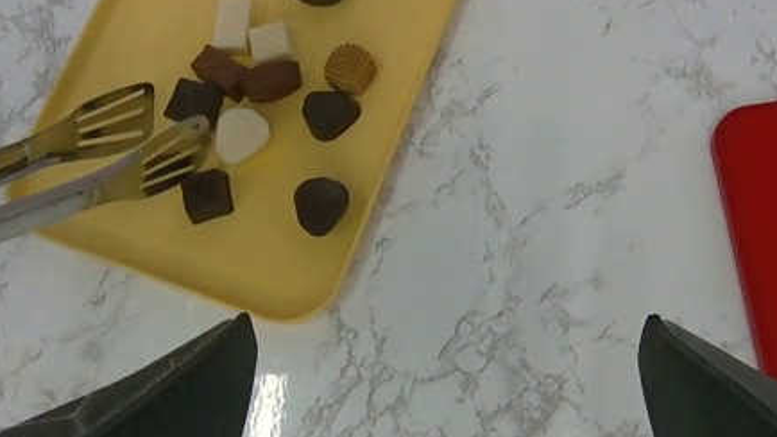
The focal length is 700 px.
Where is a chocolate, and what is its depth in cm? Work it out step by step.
Pixel: (330, 115)
Opposite edges: (303, 116), (358, 116)
Apparent size = 358 − 303 = 55 px
Actual size ≈ 3.3 cm
Distance = focal length × actual size ÷ apparent size = 700 × 3.3 ÷ 55 = 42.0 cm
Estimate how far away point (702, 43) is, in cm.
42.7
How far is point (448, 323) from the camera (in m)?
0.396
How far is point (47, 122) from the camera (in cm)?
43.4
